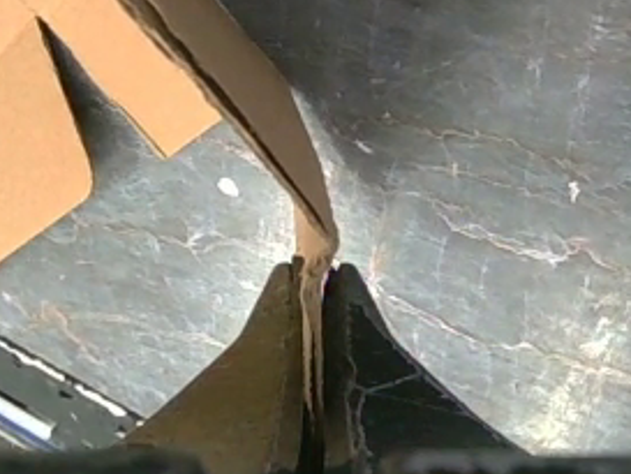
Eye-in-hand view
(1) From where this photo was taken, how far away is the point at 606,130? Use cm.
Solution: 21.8
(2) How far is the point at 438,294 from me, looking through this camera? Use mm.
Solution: 275
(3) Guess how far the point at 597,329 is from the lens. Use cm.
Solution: 25.5
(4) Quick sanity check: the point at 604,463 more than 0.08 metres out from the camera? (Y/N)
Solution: N.
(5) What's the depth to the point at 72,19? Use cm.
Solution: 27.1
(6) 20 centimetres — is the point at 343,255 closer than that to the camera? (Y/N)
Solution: N.
